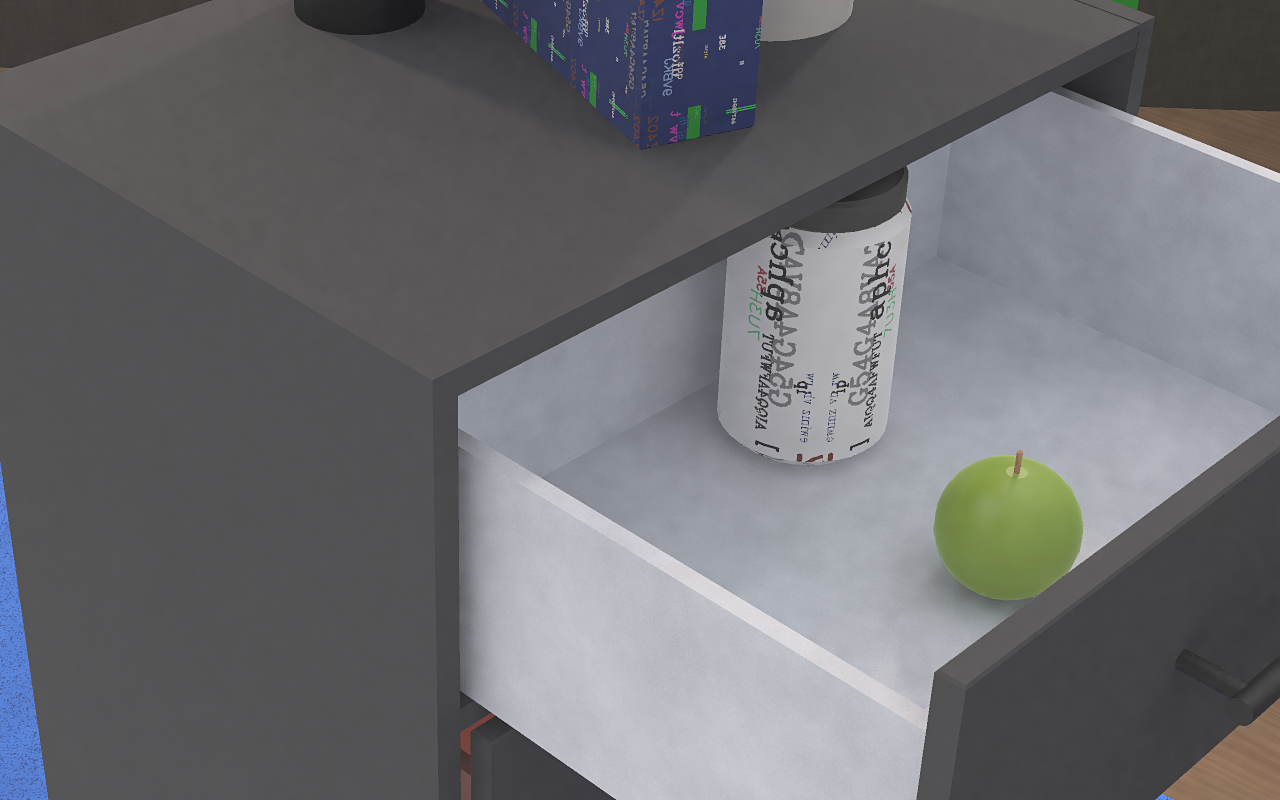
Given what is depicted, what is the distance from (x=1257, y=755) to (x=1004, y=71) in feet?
5.907

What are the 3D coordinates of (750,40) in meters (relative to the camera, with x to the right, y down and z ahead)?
(0.046, -0.148, 0.947)

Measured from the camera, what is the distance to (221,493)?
3.073 feet

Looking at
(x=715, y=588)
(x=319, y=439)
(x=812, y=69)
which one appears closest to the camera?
(x=715, y=588)

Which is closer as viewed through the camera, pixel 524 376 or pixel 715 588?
pixel 715 588

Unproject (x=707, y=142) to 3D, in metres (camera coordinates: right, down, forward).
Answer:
(0.028, -0.107, 0.958)

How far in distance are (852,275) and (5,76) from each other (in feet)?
1.222

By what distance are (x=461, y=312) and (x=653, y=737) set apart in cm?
16.9

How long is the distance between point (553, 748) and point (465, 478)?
0.112 m

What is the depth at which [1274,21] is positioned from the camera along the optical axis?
3.963 m

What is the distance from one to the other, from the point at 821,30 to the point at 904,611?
27.6 centimetres

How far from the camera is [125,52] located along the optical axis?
1.009m

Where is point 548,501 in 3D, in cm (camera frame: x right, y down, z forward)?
(-3.2, 3.6, 81.3)

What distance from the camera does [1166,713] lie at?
2.739 ft

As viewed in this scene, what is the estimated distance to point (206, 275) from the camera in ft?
2.882

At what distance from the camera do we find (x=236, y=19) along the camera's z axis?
3.419ft

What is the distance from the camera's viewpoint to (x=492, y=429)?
0.980 metres

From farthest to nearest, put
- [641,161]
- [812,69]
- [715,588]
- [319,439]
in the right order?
1. [812,69]
2. [641,161]
3. [319,439]
4. [715,588]

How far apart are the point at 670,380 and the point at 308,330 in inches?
10.25

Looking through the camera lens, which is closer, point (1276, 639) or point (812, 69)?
point (1276, 639)

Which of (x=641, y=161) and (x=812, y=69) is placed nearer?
(x=641, y=161)

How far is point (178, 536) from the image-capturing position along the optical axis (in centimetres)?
97.8

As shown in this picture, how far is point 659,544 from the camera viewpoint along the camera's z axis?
38.72 inches
